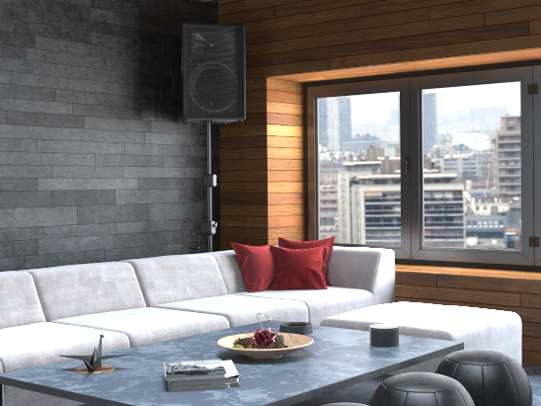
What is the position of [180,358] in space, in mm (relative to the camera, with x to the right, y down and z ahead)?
(-366, 630, 3593)

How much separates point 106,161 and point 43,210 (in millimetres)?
610

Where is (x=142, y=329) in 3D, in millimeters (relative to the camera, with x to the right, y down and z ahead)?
(-617, 611, 4284)

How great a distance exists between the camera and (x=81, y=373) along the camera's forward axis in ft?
10.9

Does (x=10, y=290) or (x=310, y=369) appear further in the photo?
(x=10, y=290)

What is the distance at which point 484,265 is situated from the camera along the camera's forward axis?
6065mm

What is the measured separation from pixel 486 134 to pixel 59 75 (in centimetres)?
293

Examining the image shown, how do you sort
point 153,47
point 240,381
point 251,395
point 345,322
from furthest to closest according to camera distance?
point 153,47, point 345,322, point 240,381, point 251,395

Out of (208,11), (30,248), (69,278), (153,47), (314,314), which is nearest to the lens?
(69,278)

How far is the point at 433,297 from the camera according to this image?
19.1ft

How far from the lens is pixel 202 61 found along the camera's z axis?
20.6 ft

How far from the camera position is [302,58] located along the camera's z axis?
6482mm

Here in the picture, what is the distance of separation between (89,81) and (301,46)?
5.14 ft

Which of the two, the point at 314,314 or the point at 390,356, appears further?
the point at 314,314

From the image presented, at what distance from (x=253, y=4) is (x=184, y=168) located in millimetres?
1378

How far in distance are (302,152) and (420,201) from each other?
1140 millimetres

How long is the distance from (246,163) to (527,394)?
151 inches

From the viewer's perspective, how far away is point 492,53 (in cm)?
551

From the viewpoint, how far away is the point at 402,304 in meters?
4.90

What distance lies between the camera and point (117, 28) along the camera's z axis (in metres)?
6.24

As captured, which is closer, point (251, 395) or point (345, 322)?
point (251, 395)

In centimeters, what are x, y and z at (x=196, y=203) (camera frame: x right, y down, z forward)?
(-57, 0, 686)

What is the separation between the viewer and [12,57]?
220 inches
